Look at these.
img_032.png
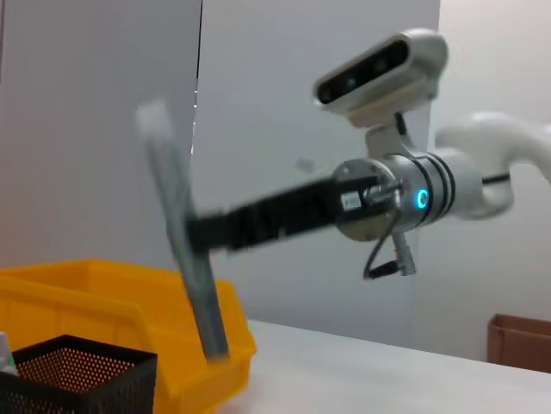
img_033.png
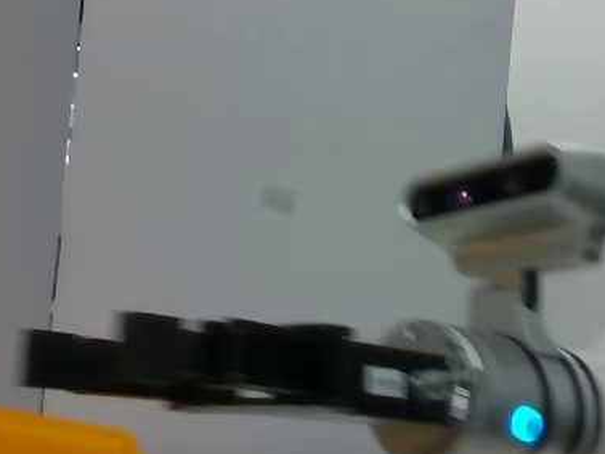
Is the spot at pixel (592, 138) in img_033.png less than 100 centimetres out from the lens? nope
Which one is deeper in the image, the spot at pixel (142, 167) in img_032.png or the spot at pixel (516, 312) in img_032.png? the spot at pixel (516, 312) in img_032.png
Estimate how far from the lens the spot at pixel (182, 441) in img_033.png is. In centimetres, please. 89.9 centimetres
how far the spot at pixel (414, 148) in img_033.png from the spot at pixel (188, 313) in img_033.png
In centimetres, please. 25.8 centimetres
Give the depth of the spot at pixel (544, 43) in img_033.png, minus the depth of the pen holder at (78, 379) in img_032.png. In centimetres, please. 231.3 centimetres
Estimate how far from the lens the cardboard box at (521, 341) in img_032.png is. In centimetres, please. 227.5 centimetres
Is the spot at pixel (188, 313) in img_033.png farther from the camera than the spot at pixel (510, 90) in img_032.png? nope
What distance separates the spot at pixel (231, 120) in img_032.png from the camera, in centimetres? 90.1 centimetres
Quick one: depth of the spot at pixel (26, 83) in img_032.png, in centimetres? 55.1 centimetres
